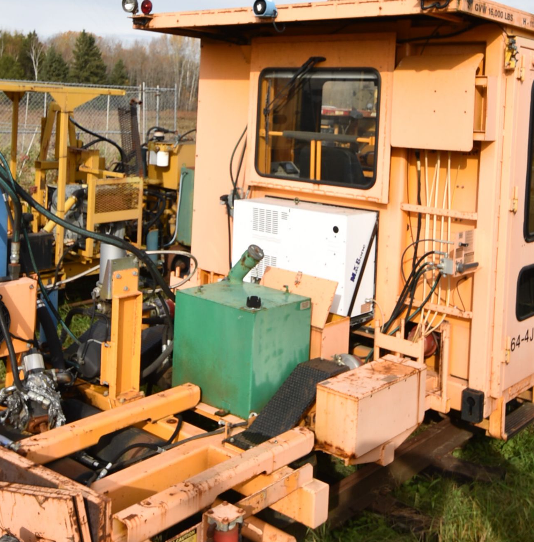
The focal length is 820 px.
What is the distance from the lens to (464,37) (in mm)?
4326

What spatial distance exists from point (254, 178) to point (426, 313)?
1407 mm

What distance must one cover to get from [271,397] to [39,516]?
156 centimetres

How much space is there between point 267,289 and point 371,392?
39.4 inches

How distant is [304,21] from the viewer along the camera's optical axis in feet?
15.0

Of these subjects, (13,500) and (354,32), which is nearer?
(13,500)

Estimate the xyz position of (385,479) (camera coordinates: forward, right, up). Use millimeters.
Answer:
(4361, 640, -1119)

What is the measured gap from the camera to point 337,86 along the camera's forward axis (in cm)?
479

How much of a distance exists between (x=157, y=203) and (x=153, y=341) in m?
5.32

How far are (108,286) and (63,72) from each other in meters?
36.5

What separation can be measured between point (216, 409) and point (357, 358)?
923mm

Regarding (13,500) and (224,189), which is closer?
(13,500)

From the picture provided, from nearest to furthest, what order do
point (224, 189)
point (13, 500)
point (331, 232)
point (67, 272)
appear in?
point (13, 500)
point (331, 232)
point (224, 189)
point (67, 272)

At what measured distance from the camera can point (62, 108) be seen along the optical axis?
8423 millimetres

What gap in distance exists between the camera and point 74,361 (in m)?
4.61

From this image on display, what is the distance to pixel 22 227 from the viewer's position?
4.29 m

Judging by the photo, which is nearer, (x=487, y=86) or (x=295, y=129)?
(x=487, y=86)

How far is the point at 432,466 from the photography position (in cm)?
468

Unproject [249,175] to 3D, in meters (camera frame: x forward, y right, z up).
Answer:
(5.31, -0.11, 0.61)

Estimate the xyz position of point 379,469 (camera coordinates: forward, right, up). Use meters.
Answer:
(4.34, 0.60, -1.06)

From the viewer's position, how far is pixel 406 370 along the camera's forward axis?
3942 millimetres

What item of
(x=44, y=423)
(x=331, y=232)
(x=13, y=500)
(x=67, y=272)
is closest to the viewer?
(x=13, y=500)

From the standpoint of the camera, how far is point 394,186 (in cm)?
469
